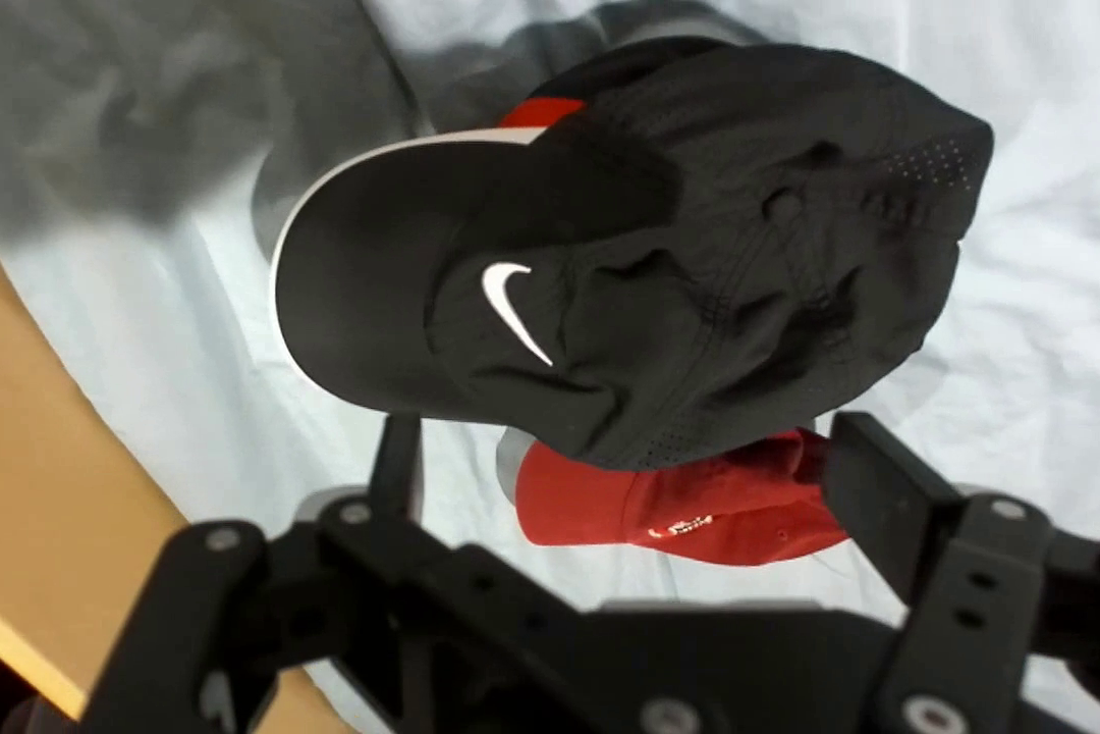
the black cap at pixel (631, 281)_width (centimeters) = 17
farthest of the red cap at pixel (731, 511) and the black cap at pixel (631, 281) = red cap
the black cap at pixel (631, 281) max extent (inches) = 11
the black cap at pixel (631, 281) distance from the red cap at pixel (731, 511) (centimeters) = 18
